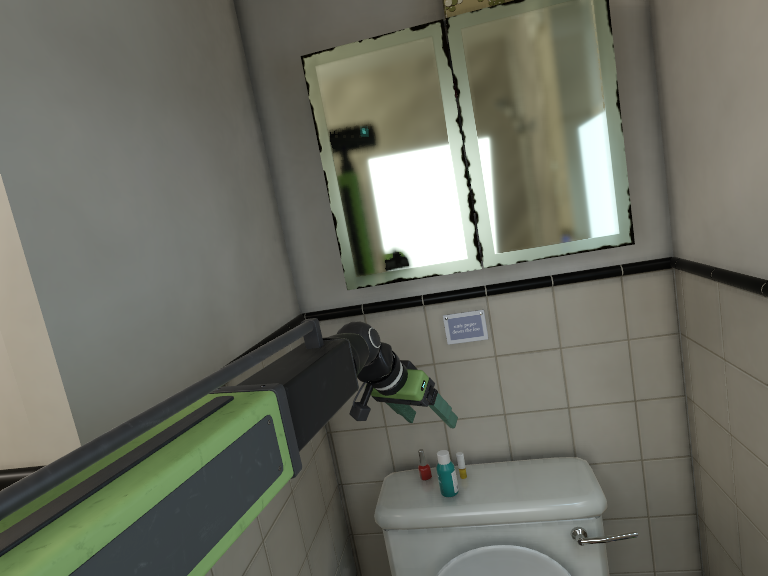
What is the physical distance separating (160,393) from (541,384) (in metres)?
0.855

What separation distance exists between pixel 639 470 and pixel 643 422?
0.124 meters

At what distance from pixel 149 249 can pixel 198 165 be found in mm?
233

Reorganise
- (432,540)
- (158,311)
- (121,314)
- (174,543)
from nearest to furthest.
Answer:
(174,543), (121,314), (158,311), (432,540)

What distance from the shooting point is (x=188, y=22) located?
89.5cm

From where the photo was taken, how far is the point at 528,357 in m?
1.147

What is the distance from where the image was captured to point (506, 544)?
1029mm

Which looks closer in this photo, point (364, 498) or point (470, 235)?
point (470, 235)

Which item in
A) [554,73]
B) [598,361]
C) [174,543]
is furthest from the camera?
[598,361]

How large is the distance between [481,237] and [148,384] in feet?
2.218

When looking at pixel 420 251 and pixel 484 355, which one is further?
pixel 484 355

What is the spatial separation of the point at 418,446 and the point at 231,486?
910 mm

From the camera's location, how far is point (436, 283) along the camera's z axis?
1.155 metres

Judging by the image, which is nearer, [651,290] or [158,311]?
[158,311]

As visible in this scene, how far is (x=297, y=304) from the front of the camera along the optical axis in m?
1.213

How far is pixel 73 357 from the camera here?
1.739ft

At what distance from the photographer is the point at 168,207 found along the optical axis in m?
0.744

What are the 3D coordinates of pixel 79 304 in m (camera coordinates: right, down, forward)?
(-0.352, 0.019, 0.549)

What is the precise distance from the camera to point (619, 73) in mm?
1014

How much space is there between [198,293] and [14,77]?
0.374 m

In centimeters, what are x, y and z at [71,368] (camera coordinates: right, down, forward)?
(-34.5, 8.9, 52.5)

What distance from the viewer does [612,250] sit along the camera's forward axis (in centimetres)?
107.8

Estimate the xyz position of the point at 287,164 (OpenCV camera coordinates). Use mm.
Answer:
(-236, -302, 1162)
